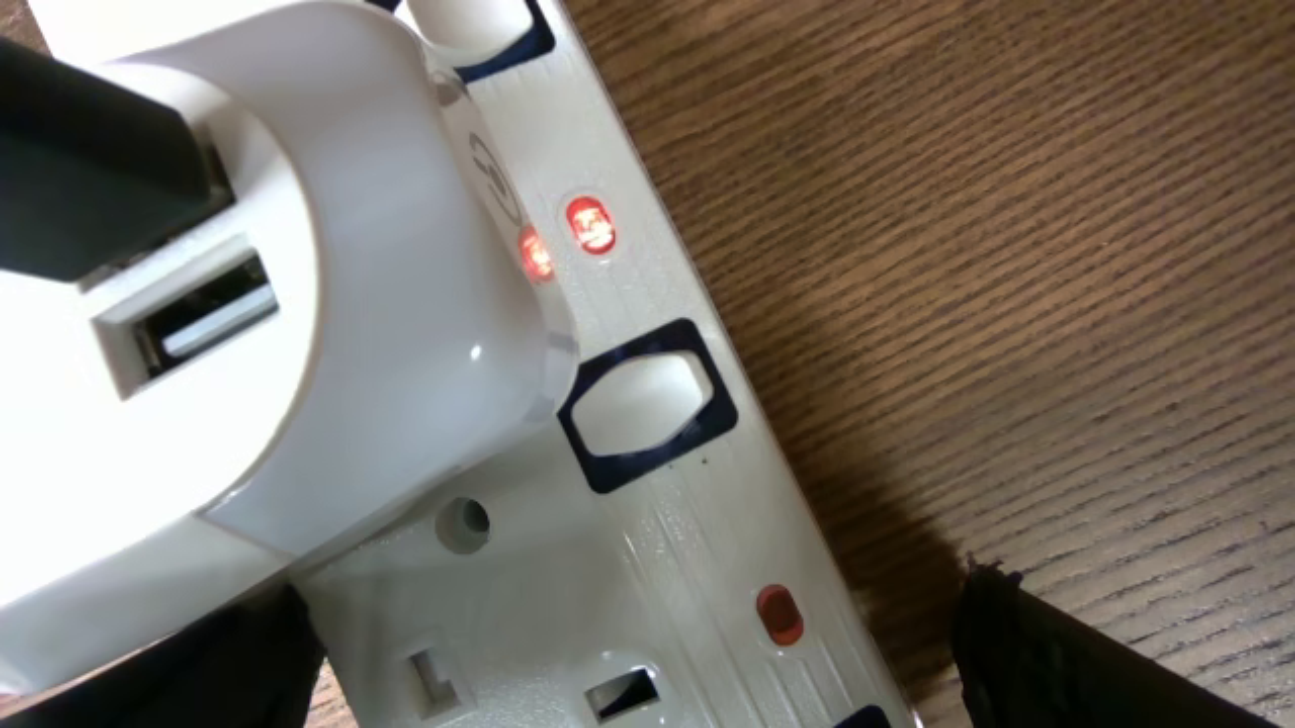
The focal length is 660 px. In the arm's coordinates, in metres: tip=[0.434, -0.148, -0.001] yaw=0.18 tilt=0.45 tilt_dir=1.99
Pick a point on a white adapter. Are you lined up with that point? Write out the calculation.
White adapter: at (272, 375)
Going straight down, the gripper lands at: (640, 602)
Gap right in the picture ≈ -0.022 m
Gap up in the picture ≈ 0.034 m
Picture right, in the arm's axes = (cos(yaw), sin(yaw)) = (cos(0.18), sin(0.18)) = (0.984, 0.179)
Picture up, in the arm's axes = (-sin(yaw), cos(yaw)) = (-0.179, 0.984)
Move = gap right * picture right + gap up * picture up = -0.022 * (0.984, 0.179) + 0.034 * (-0.179, 0.984) = (-0.028, 0.030) m
Goal = tip + move = (0.434, -0.148) + (-0.028, 0.030) = (0.406, -0.118) m
Distance to move = sqrt((-0.028)^2 + 0.030^2) = 0.041 m
Lined up (within 0.02 m)? 0.041 >= 0.02, so no
